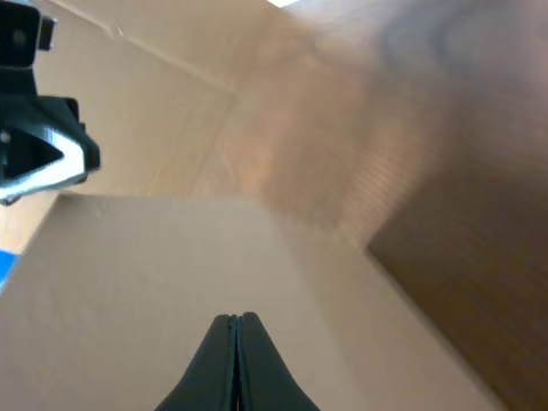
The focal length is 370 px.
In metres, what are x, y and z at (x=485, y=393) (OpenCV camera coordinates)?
(0.101, 0.090, 0.187)

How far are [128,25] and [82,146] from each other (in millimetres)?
714

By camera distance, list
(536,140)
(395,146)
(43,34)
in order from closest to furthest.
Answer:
(536,140), (43,34), (395,146)

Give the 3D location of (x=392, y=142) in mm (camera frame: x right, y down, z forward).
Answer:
(96, -52, 315)

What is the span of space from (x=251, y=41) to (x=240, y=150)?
13.57 inches

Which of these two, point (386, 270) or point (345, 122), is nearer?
point (386, 270)

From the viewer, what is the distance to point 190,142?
91.9 centimetres

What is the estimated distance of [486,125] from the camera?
24.3cm

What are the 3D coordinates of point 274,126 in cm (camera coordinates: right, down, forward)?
(0.0, -12.3, 57.5)

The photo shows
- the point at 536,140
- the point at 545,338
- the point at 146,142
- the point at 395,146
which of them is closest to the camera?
the point at 545,338

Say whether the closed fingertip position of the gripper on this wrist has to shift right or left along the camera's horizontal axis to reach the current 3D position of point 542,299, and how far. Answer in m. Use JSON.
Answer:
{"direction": "right", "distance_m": 0.133}

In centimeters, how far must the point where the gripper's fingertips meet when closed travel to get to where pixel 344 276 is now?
18.6

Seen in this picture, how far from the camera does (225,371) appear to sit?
68mm

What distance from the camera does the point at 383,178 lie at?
310 mm

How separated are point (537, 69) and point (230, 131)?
2.082ft

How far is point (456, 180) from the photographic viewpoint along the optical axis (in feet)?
0.812

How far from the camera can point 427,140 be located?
281 mm

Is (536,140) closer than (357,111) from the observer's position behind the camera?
Yes

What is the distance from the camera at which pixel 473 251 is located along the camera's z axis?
22.1 cm

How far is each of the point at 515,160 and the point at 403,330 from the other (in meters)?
0.116

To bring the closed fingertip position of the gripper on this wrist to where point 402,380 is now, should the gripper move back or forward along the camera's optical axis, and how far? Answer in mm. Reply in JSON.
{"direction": "forward", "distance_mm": 97}

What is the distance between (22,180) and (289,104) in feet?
1.311

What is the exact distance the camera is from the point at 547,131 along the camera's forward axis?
0.208 metres

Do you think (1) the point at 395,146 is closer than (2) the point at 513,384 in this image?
No

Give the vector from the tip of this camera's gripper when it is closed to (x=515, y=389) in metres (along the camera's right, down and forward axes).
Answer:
(0.119, 0.050, 0.085)

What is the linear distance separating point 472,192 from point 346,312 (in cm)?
10.5

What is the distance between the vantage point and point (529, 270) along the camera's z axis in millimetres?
192
